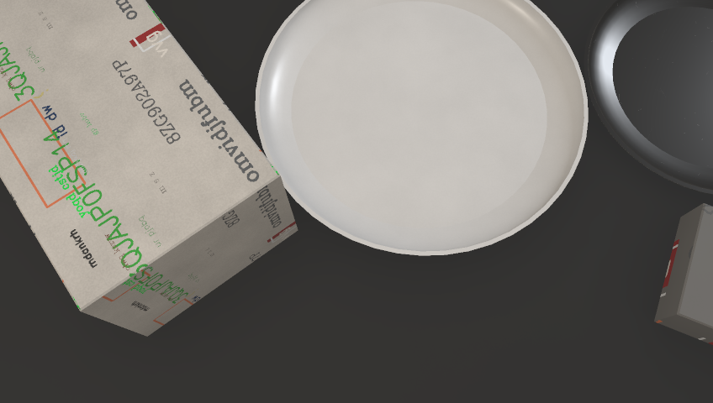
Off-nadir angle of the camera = 20°
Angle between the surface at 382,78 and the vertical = 90°
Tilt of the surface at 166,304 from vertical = 0°
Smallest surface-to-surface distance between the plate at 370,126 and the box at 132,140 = 0.6 centimeters
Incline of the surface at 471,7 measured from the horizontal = 24°
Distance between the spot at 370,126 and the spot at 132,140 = 14.2 centimeters
